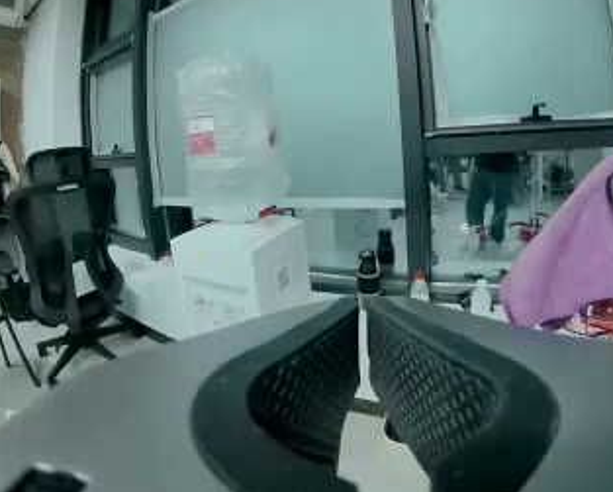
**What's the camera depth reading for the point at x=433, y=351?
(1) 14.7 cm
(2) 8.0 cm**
2

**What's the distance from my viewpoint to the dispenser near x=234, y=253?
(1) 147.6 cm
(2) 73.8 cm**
2

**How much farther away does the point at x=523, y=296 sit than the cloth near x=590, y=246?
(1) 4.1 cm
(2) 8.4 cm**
1

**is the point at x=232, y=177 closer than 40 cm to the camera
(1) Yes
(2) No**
2

